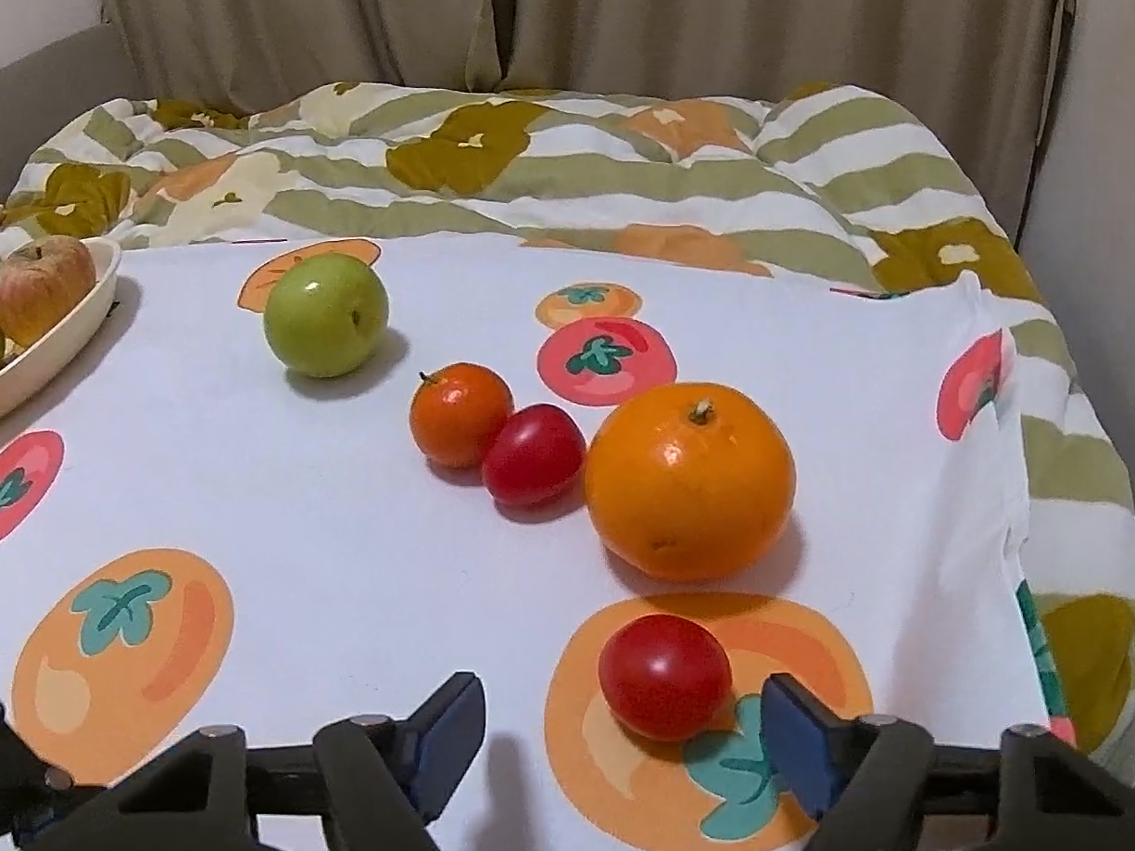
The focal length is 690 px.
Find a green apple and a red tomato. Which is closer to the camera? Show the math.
Green apple: pixel (326, 317), depth ≈ 25.0 cm
Red tomato: pixel (664, 677), depth ≈ 16.4 cm
Comparison: 16.4 < 25.0
Answer: red tomato
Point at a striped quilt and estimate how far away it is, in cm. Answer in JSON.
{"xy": [514, 167], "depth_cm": 80.4}
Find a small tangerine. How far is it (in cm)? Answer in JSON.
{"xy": [460, 414], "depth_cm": 22.3}
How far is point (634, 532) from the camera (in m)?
0.188
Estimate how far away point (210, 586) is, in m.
0.206
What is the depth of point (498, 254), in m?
0.346
